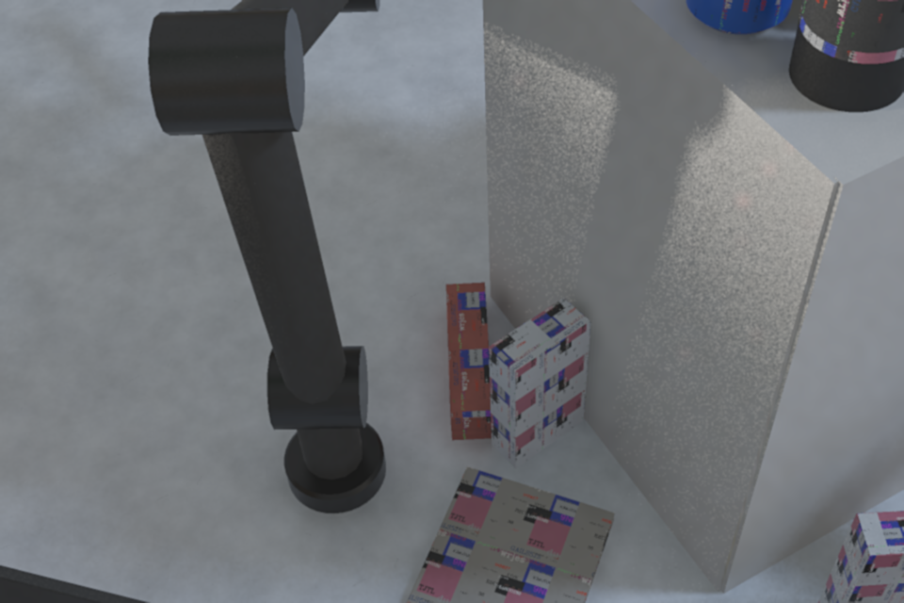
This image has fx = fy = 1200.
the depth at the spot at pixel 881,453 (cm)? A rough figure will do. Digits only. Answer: 111
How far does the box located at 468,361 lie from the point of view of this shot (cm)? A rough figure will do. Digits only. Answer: 130
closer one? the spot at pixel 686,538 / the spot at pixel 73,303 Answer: spot at pixel 686,538
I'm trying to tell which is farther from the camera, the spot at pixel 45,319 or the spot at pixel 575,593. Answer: spot at pixel 45,319
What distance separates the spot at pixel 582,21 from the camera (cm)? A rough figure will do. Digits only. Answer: 94
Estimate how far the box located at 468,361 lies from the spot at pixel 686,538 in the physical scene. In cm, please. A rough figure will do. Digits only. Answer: 30
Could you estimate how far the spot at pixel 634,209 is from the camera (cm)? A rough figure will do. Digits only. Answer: 99
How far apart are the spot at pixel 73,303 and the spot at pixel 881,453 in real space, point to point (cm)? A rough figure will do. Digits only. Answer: 92
